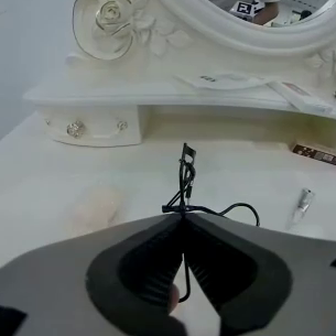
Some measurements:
For the surface at (221, 180) versus the pale round puff at (95, 207), closer to the camera is the pale round puff at (95, 207).
When the small silver tube at (303, 203) and the dark slim box at (324, 157) are compared by camera distance, the farther is the dark slim box.
Relative to the camera, the surface at (42, 150) sits at a depth of 9.7 inches.
Of the surface at (148, 42) and the surface at (177, 122), the lower depth value goes to the surface at (148, 42).
The camera is separated from the surface at (109, 80) by 9.0 inches.
Seen from the camera, the surface at (294, 158) lies at a depth of 9.4 inches.
The direct distance between the dark slim box at (324, 157) and the surface at (294, 158) works out to 2.4 inches.
